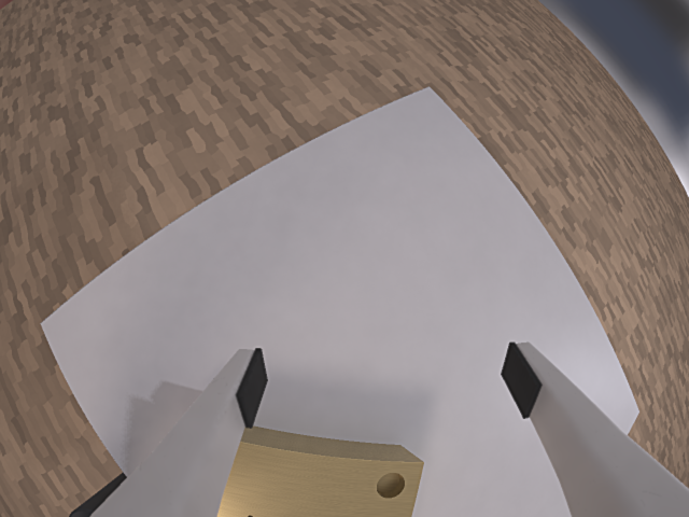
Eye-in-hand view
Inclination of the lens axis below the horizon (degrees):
71 degrees
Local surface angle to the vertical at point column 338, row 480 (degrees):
90 degrees
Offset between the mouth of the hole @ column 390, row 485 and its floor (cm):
1.5 centimetres
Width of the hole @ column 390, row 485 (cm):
2.9 centimetres
